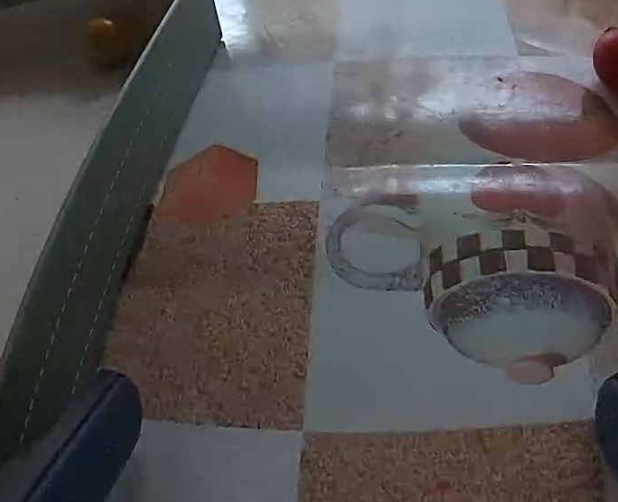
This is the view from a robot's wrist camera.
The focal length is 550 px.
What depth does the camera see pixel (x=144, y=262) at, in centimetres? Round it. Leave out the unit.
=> 15
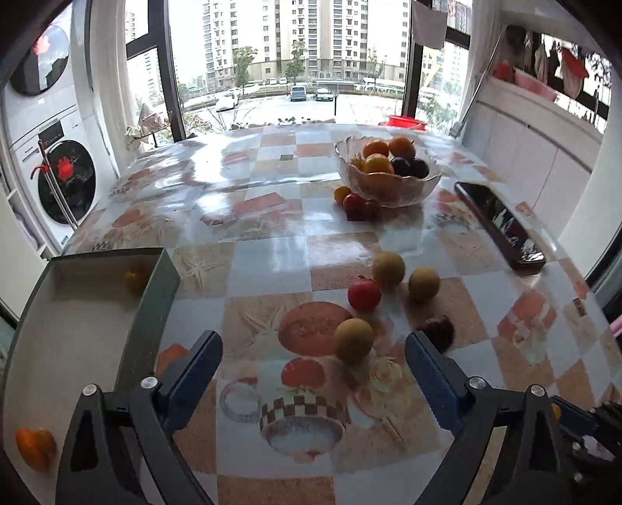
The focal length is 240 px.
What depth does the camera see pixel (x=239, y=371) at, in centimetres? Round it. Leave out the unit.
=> 13
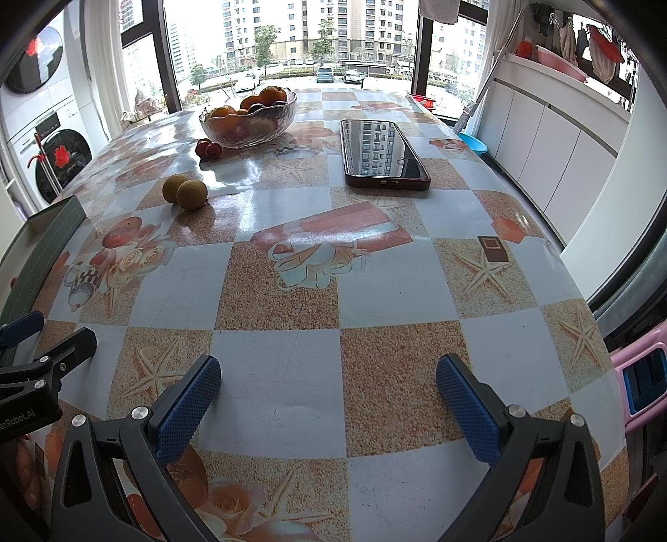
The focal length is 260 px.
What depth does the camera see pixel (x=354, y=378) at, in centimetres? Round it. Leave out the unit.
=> 11
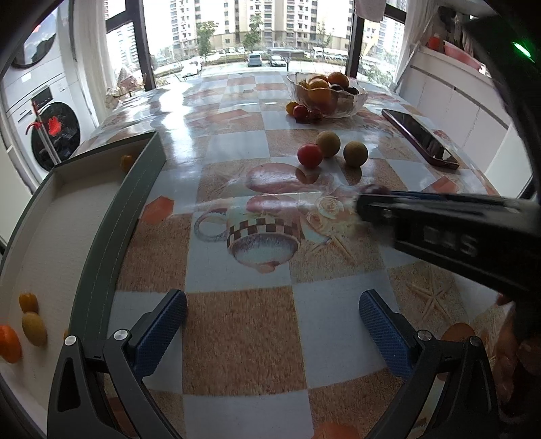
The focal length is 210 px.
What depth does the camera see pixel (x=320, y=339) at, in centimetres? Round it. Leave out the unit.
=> 10
